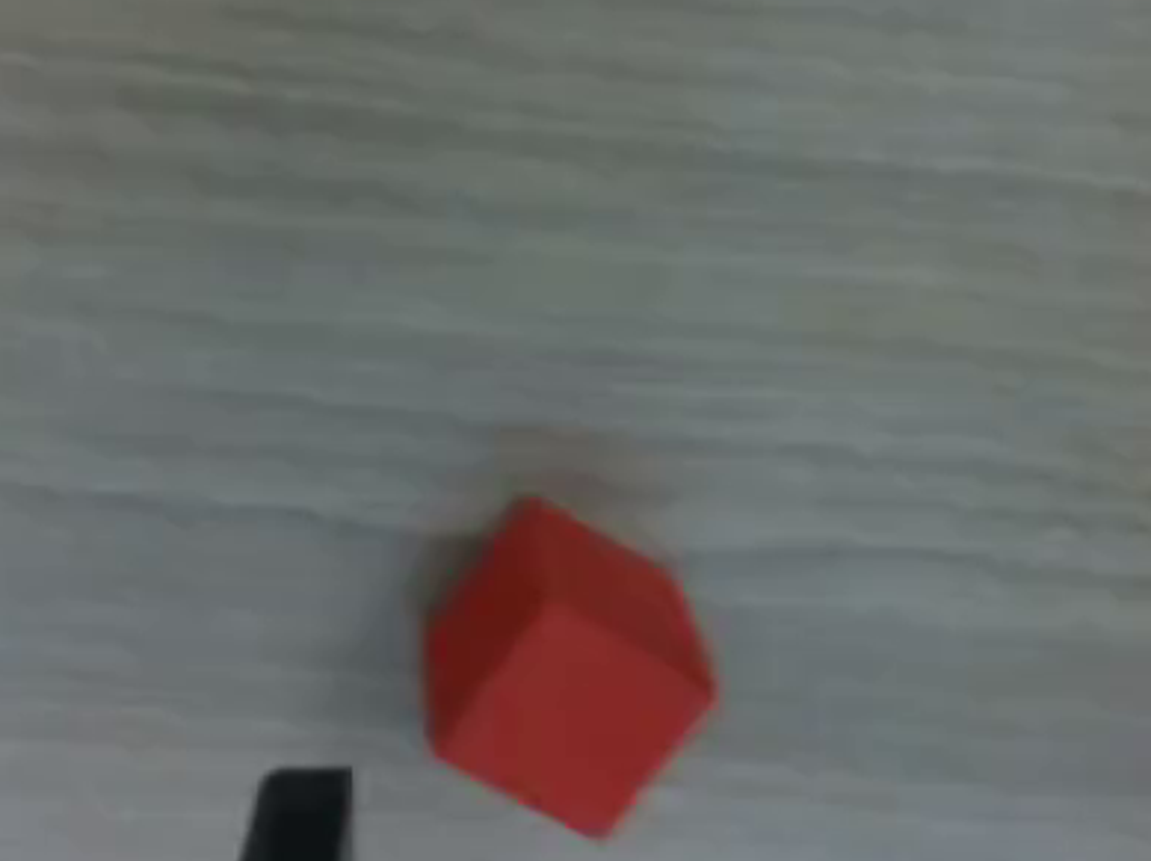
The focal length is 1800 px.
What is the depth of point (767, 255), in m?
0.223
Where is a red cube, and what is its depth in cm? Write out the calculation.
Pixel: (563, 655)
Edge pixels: (481, 779), (647, 559)
Size in the image = sqrt((647 - 481)**2 + (779 - 559)**2) = 276 px
True size ~ 3.5 cm
Distance from the camera = focal length * true size / size in the image = 1800 * 3.5 / 276 = 22.8 cm
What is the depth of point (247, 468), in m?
0.228
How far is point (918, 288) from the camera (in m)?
0.227
